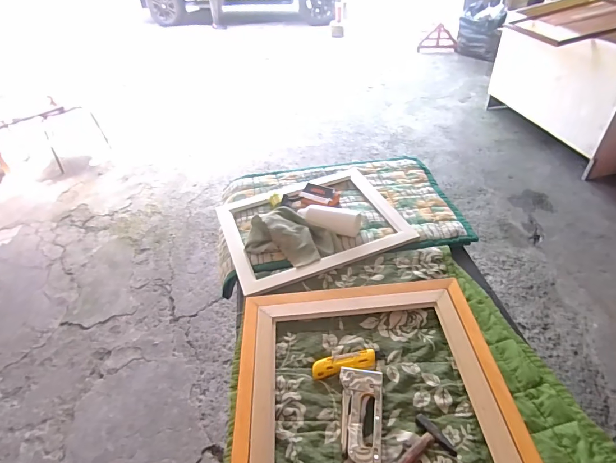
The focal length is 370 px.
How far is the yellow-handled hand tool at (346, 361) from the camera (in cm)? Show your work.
Edge pixels: (311, 370), (378, 357)
Actual size across the view ~ 13.4 cm
Apparent size = sqrt((378 - 311)**2 + (370 - 357)**2) = 68 px
Distance from the camera = focal length * actual size / apparent size = 370 * 13.4 / 68 = 72.9 cm
